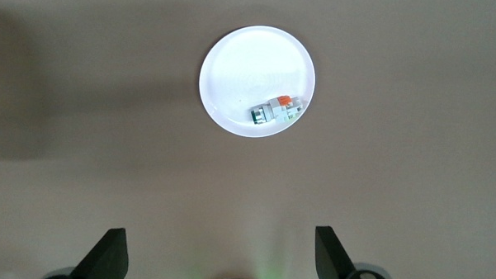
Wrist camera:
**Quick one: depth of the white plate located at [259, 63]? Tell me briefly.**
Roughly 50.8 cm from the viewpoint.

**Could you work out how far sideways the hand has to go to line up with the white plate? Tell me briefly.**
4.2 cm to the right, roughly.

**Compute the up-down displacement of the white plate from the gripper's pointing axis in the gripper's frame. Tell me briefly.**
Looks like 10.3 cm up.

